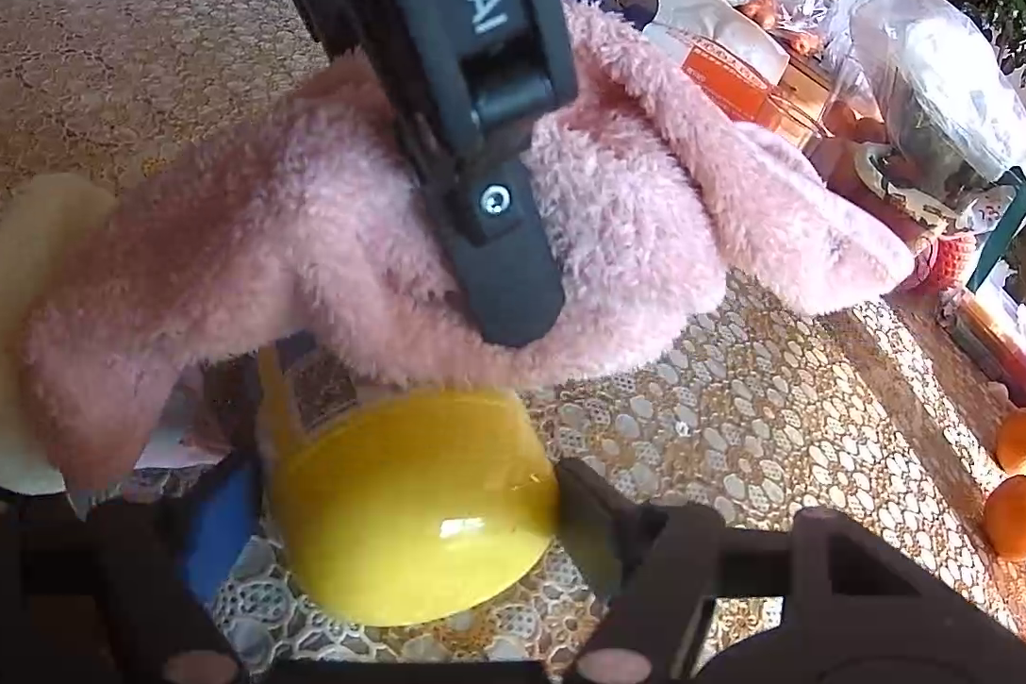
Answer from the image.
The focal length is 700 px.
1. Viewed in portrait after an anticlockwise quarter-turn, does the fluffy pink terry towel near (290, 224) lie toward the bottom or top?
Bottom
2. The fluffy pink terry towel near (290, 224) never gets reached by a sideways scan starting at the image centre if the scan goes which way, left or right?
Right
